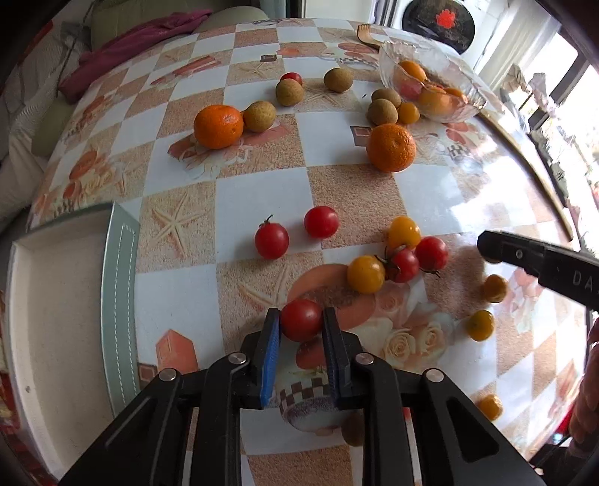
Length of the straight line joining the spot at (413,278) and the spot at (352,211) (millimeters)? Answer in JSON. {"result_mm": 59}
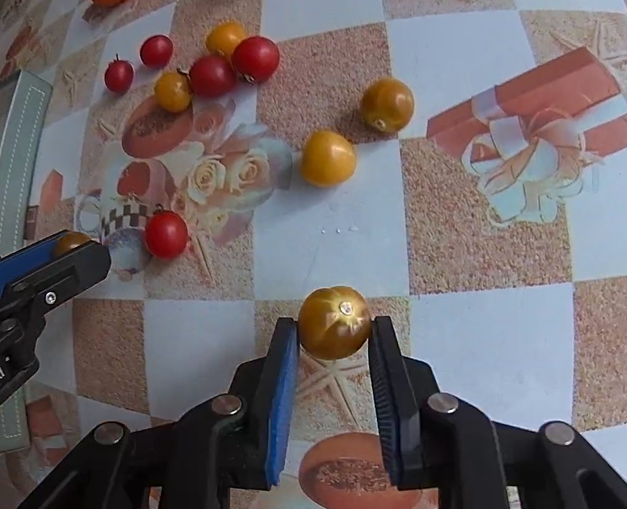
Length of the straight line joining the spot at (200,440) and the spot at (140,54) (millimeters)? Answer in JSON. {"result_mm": 211}
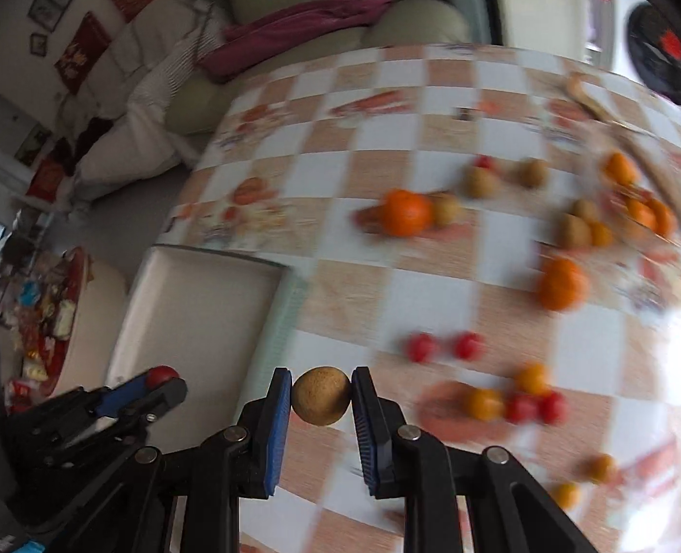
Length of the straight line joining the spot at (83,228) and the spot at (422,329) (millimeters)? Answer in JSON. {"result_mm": 3074}
